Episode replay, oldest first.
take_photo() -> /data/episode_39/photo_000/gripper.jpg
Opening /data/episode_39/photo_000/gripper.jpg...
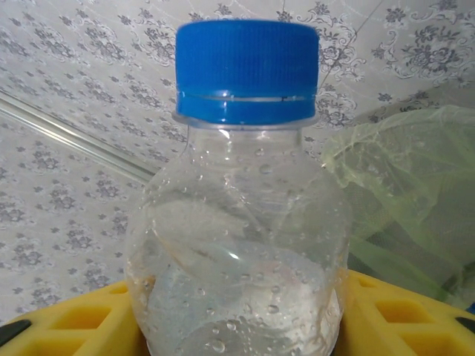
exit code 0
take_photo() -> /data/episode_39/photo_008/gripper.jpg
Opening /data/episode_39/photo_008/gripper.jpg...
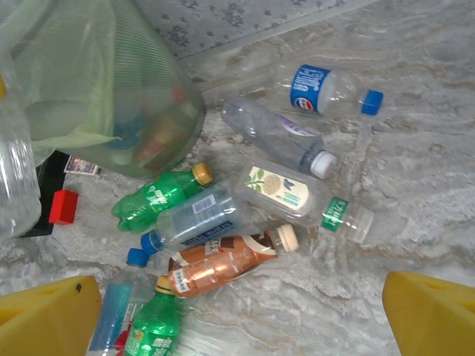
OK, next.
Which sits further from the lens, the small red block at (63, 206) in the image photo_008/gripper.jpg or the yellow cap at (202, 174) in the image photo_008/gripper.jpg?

The small red block is the more distant one.

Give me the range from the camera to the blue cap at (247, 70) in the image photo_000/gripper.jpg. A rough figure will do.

The depth is 7 cm.

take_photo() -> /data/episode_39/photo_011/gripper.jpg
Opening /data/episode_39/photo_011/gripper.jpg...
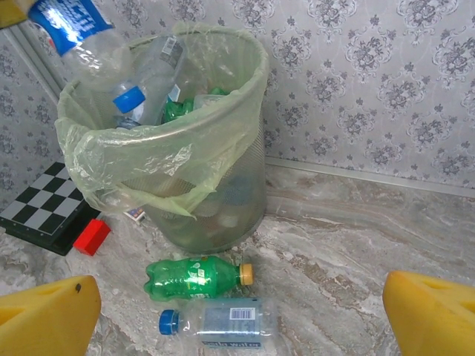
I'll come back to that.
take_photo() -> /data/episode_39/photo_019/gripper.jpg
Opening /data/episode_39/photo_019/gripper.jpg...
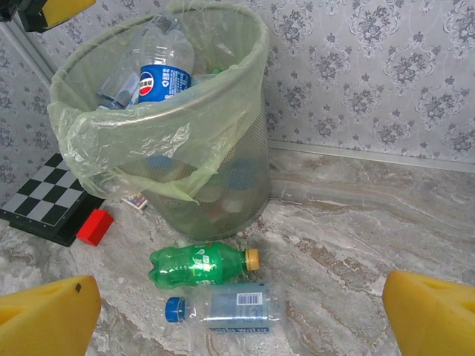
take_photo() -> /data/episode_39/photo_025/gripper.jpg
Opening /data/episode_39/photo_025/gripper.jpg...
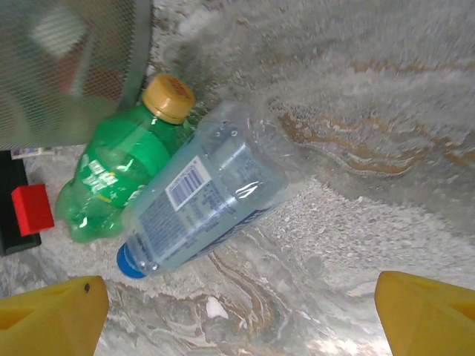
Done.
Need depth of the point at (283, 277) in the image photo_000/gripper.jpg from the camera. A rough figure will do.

Around 7 cm.

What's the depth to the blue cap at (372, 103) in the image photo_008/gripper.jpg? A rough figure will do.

36 cm from the camera.

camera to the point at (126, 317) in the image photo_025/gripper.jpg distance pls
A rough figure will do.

It's 30 cm away.

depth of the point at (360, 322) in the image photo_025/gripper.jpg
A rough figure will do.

Approximately 17 cm.

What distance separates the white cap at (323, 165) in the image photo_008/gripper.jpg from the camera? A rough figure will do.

35 cm, roughly.

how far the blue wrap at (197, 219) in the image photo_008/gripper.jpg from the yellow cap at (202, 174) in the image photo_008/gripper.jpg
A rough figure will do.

Estimated: 7 cm.

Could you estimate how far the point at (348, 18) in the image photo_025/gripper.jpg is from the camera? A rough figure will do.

15 cm or so.

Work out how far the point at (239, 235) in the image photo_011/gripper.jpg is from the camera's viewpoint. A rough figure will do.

Close to 48 cm.

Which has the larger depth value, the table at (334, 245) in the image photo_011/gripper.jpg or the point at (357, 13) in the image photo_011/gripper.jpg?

The table at (334, 245) in the image photo_011/gripper.jpg sits farther back.

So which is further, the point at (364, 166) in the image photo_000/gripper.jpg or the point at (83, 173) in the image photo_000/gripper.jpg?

Looks like the point at (83, 173) in the image photo_000/gripper.jpg.

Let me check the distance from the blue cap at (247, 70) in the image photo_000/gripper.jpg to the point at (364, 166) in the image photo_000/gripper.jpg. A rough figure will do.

Just about 25 cm.

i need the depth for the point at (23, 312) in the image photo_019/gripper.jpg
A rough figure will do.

7 cm from the camera.

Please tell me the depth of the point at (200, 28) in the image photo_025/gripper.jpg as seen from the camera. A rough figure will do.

Roughly 21 cm.

